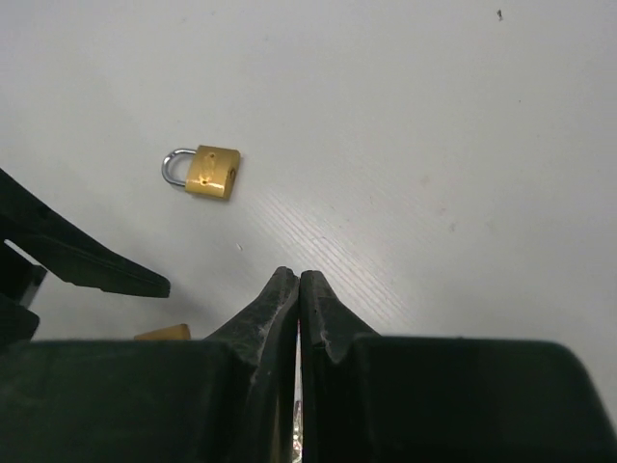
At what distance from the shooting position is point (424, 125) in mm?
336

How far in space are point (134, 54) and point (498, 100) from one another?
0.375 meters

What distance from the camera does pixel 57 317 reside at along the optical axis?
0.345 m

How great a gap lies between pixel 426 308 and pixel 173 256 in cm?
22.3

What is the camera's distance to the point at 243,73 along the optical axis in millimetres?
381

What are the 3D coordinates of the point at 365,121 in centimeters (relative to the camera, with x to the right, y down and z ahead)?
(5.5, -9.9, 34.7)

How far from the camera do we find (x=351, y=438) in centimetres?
4.2

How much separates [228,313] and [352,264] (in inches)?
4.41

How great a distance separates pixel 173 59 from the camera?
15.74 inches

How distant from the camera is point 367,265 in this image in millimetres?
313

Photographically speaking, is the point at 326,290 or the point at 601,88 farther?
the point at 601,88

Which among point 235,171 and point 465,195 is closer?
point 465,195

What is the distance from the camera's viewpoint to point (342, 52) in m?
0.369

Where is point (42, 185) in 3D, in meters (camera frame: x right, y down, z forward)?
(-0.271, -0.044, 0.385)

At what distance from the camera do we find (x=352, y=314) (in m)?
0.094

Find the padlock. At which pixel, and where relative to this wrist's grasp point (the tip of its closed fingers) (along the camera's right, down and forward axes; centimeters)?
[209, 172], offset (-8.4, -6.9, 19.1)

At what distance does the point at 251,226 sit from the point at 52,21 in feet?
1.196

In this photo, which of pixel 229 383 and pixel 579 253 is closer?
pixel 229 383
